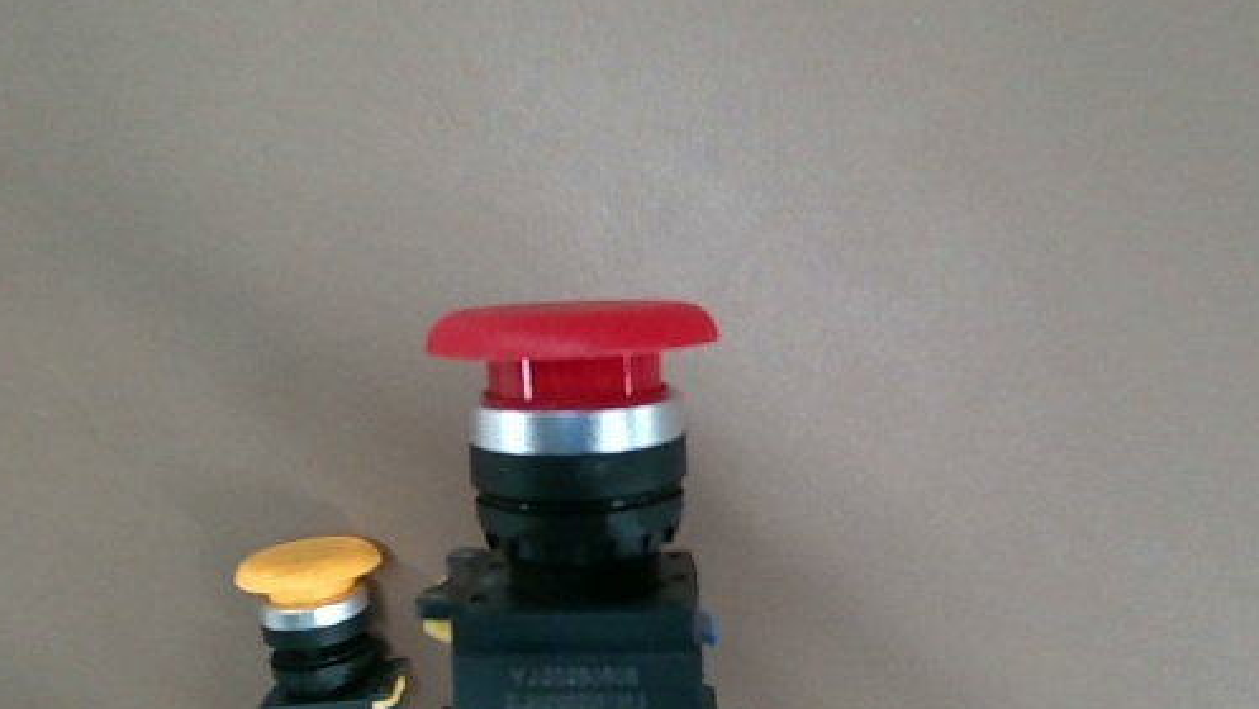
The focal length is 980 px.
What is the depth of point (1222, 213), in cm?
28.9
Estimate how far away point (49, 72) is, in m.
0.278
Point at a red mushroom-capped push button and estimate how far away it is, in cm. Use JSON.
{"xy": [556, 355], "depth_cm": 12.0}
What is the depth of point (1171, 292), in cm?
29.0
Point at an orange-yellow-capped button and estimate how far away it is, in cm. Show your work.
Pixel: (320, 570)
Edge pixels: (236, 572), (373, 572)
Span in pixels = 373 - 236 = 137 px
Physical span: about 3.6 cm
Distance = focal length * physical span / span in pixels = 980 * 3.6 / 137 = 25.8 cm
